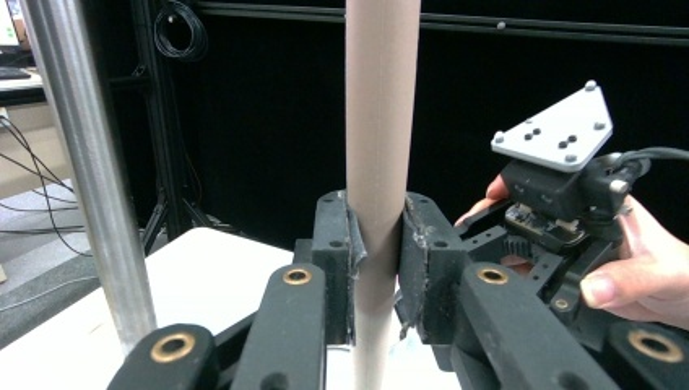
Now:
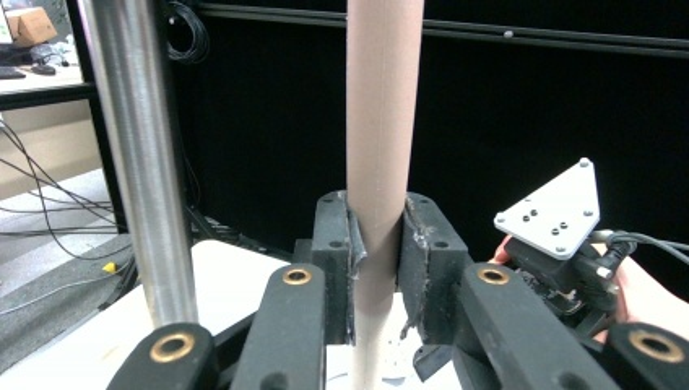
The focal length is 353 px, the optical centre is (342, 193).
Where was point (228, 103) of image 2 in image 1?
[227, 100]
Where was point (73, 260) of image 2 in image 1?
[77, 257]
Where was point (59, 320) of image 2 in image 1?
hidden
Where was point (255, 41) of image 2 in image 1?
[253, 38]
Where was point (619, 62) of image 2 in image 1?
[614, 51]
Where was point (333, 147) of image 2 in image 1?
[331, 142]
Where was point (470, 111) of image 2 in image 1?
[466, 103]
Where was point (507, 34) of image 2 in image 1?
[500, 26]
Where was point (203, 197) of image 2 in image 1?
[205, 194]
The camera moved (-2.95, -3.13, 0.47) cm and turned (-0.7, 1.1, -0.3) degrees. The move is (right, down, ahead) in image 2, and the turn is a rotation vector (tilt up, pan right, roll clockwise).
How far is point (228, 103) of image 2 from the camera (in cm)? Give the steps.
In image 1: (227, 100)
Lens distortion: small
Without the rotation = (227, 100) rotated by (0.7, -1.1, 0.3) degrees = (220, 94)
Disparity in y = 94 − 103 = -9 px, too small to triangulate
Estimated depth ≈ 123.7 cm
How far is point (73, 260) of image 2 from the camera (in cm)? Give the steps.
In image 1: (77, 257)
Lens distortion: small
Without the rotation = (77, 257) rotated by (0.7, -1.1, 0.3) degrees = (67, 252)
Disparity in y = 252 − 260 = -8 px, too small to triangulate
Estimated depth ≈ 142.8 cm
